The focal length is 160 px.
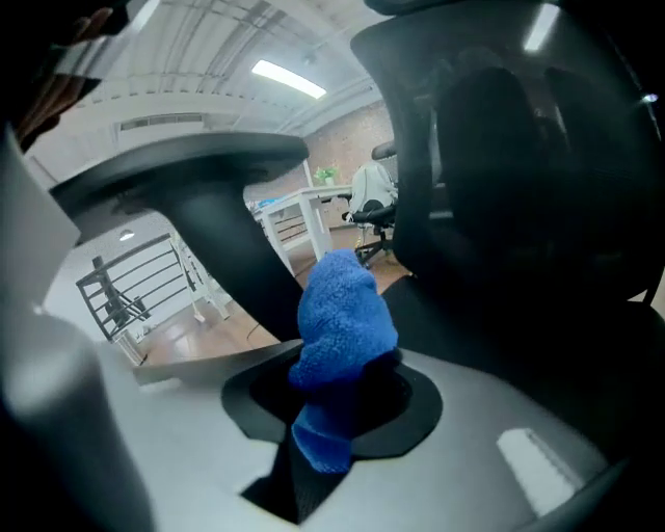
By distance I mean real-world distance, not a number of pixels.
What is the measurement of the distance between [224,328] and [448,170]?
1.458 m

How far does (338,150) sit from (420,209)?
3.353 meters

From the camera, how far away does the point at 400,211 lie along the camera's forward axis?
0.214 m

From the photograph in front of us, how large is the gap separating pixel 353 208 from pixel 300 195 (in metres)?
0.427

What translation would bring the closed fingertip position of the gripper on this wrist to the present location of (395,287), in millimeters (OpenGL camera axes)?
(113, 12, -156)

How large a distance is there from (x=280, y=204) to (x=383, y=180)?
804mm

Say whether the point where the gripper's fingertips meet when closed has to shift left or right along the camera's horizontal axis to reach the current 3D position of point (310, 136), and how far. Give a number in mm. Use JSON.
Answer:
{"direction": "left", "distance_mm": 529}

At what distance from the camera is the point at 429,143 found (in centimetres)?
14.7

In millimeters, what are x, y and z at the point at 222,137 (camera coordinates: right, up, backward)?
(-110, 124, -110)

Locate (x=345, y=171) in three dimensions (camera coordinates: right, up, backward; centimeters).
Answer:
(21.8, 184.2, -288.1)

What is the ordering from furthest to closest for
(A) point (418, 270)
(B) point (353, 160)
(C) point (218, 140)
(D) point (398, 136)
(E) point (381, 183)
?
(B) point (353, 160) > (E) point (381, 183) > (A) point (418, 270) > (D) point (398, 136) > (C) point (218, 140)

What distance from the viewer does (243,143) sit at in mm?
112

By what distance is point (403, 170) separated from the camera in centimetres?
18.1

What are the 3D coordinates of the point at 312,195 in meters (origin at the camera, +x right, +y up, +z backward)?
(-0.159, 0.486, -1.063)

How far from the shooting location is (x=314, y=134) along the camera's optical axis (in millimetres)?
2815

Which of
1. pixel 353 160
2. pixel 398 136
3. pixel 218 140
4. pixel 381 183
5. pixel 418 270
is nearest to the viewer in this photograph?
pixel 218 140

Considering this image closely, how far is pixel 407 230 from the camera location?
222mm

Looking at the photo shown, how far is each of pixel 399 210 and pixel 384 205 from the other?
992 millimetres

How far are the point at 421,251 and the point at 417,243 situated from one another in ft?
0.051

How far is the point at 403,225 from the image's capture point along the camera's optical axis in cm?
22.3

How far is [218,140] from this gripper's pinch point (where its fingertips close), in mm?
203

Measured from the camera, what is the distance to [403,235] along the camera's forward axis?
23.1cm

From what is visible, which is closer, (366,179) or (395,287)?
(395,287)

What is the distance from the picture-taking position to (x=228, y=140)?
110mm

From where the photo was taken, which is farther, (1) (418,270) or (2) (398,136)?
(1) (418,270)

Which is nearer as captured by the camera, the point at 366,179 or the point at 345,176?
the point at 366,179
